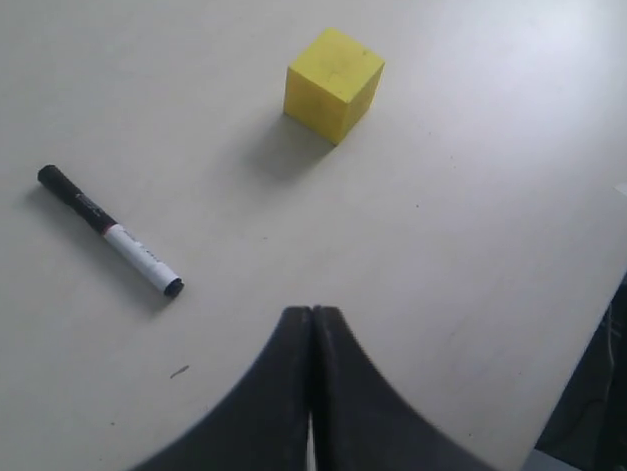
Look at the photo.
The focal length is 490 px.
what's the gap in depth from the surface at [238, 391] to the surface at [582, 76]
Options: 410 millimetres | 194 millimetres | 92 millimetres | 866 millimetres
410 millimetres
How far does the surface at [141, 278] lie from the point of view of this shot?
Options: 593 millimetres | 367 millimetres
367 millimetres
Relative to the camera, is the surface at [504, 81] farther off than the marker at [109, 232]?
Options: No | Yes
Yes
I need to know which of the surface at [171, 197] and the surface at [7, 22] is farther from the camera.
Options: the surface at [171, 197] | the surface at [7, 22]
the surface at [7, 22]
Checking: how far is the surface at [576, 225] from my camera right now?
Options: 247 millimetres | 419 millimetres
419 millimetres
